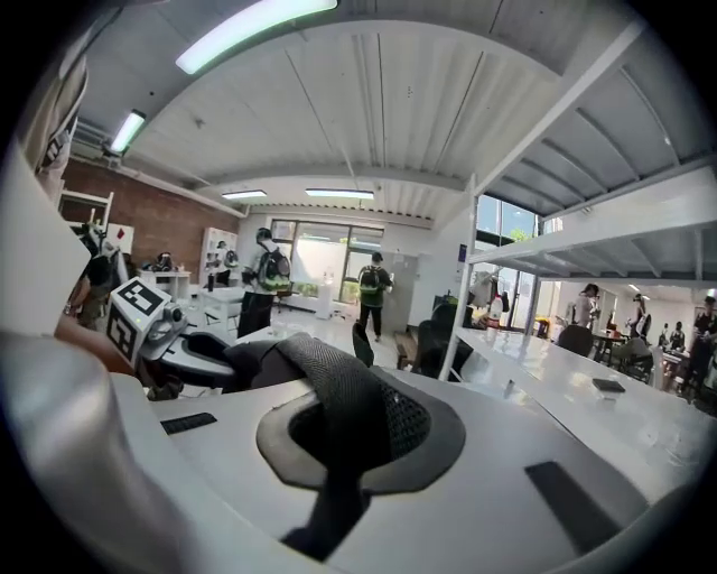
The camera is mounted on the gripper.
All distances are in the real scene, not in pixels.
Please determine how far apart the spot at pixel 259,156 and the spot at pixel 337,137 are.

approximately 1.48 m

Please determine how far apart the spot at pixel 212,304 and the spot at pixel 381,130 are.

approximately 2.88 m

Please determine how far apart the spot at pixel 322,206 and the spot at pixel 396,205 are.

approximately 2.05 m

